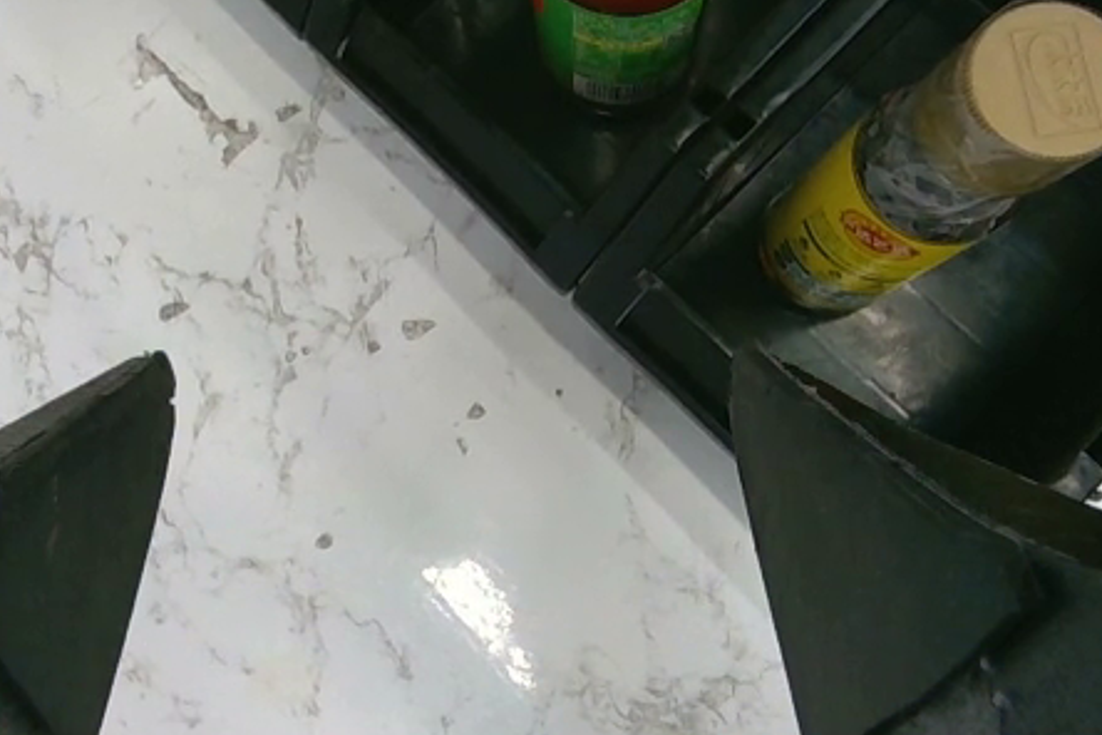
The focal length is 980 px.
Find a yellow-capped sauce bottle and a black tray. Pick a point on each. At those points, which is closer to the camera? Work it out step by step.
Yellow-capped sauce bottle: at (1043, 88), depth ≈ 16.0 cm
Black tray: at (1036, 351), depth ≈ 29.3 cm
Depths: 16.0 < 29.3
Answer: yellow-capped sauce bottle
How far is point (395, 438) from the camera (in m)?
0.317
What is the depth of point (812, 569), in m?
0.115
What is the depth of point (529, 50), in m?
0.334
